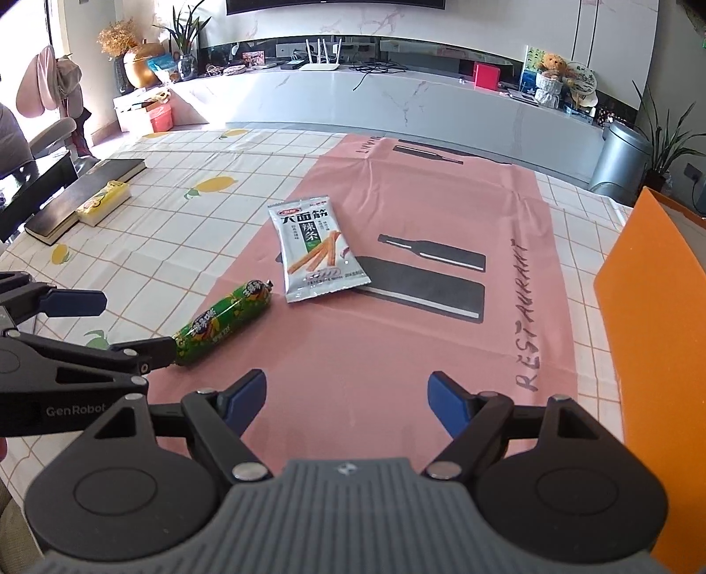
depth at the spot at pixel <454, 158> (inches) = 16.6
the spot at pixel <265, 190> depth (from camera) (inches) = 14.0
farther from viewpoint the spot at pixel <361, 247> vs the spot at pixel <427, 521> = spot at pixel <361, 247>
